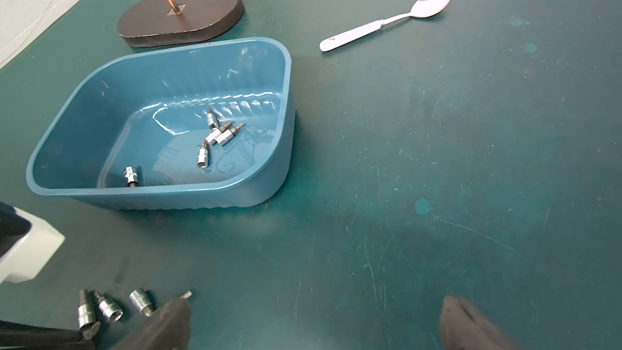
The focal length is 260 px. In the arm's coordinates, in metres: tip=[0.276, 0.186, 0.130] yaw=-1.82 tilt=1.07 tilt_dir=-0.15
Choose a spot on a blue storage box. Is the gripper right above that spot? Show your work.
Blue storage box: at (131, 118)
Spot straight below the gripper: (342, 340)
Offset right in the picture ≈ -0.257 m
Offset up in the picture ≈ 0.228 m
Picture right, in the arm's axes = (cos(yaw), sin(yaw)) = (cos(-1.82), sin(-1.82)) = (-0.247, -0.969)
Picture up, in the arm's axes = (-sin(yaw), cos(yaw)) = (0.969, -0.247)
Move = offset right * picture right + offset up * picture up = -0.257 * (-0.247, -0.969) + 0.228 * (0.969, -0.247) = (0.284, 0.193) m
Goal = tip + move = (0.276, 0.186) + (0.284, 0.193) = (0.560, 0.379) m
Length of the move = sqrt(0.284^2 + 0.193^2) = 0.343 m
Lined up (within 0.02 m)? 0.343 >= 0.02, so no
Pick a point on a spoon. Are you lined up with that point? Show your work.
Spoon: at (434, 0)
Spot straight below the gripper: (342, 340)
Offset right in the picture ≈ 0.150 m
Offset up in the picture ≈ 0.371 m
Picture right, in the arm's axes = (cos(yaw), sin(yaw)) = (cos(-1.82), sin(-1.82)) = (-0.247, -0.969)
Picture up, in the arm's axes = (-sin(yaw), cos(yaw)) = (0.969, -0.247)
Move = offset right * picture right + offset up * picture up = 0.150 * (-0.247, -0.969) + 0.371 * (0.969, -0.247) = (0.322, -0.237) m
Goal = tip + move = (0.276, 0.186) + (0.322, -0.237) = (0.598, -0.051) m
Length of the move = sqrt(0.322^2 + (-0.237)^2) = 0.400 m
Lined up (within 0.02 m)? 0.400 >= 0.02, so no
